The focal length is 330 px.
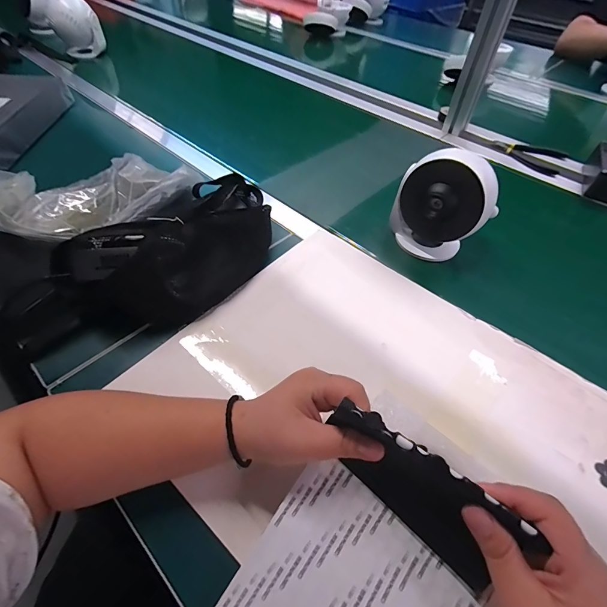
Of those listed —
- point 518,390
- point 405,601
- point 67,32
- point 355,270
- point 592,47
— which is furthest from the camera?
point 592,47

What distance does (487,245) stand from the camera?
71.0cm

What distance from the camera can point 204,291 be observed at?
40.2 centimetres

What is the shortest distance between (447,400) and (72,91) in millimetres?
946

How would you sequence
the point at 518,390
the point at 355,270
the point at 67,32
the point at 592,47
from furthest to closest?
the point at 592,47 > the point at 67,32 > the point at 355,270 > the point at 518,390

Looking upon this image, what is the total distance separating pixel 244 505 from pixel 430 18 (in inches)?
107.72

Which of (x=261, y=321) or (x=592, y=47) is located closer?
(x=261, y=321)

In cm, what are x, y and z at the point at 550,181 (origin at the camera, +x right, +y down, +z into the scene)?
(46.3, -22.8, 62.7)

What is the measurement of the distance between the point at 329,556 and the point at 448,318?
285 mm

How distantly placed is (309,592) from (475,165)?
0.460 meters

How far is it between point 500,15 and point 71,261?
2.531 ft

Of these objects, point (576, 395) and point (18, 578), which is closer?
point (18, 578)

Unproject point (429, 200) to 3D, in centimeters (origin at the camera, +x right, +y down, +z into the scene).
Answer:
(16.2, -13.2, 42.8)

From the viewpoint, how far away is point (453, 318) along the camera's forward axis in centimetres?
40.9

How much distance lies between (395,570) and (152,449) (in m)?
0.189

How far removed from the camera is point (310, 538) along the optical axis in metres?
0.234

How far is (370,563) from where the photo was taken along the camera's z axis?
0.735 ft

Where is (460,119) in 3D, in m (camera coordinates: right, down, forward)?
(0.330, -0.388, 0.704)

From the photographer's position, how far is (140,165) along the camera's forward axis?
533 mm

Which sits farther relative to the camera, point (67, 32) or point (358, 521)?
point (67, 32)

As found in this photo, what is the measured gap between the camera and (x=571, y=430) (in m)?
0.326

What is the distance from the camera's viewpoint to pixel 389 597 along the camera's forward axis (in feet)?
0.705

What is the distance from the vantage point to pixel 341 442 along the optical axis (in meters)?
0.224
